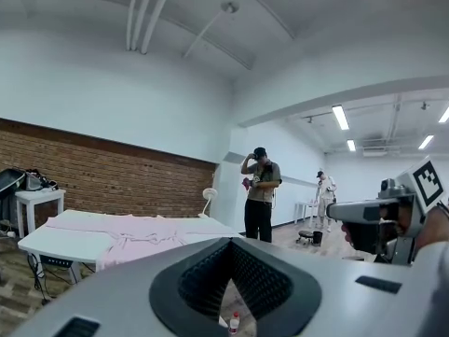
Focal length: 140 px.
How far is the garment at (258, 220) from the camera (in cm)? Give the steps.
True size ≈ 36.8 cm
Endpoints: (245, 220), (270, 220)
Apparent size = 270 − 245 = 25 px
Depth = focal length × true size ÷ apparent size = 140 × 36.8 ÷ 25 = 206.1 cm
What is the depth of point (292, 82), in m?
1.570
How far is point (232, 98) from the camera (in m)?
2.553
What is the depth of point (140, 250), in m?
0.499
